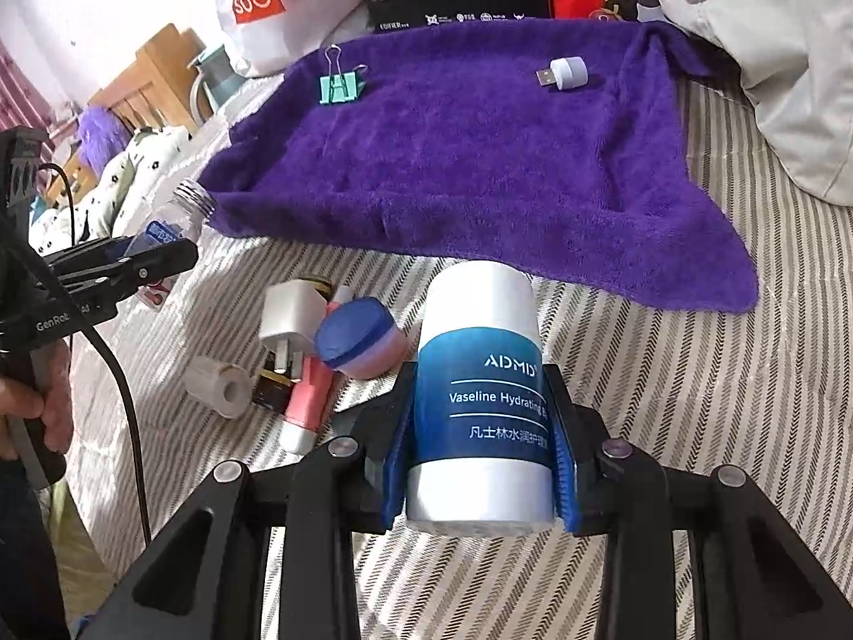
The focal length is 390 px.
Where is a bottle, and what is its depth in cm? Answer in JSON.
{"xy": [480, 476], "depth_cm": 7.0}
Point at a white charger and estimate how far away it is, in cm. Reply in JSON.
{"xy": [294, 305], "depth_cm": 16.0}
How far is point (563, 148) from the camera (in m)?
0.22
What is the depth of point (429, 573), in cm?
12.2
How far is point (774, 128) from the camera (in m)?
0.17
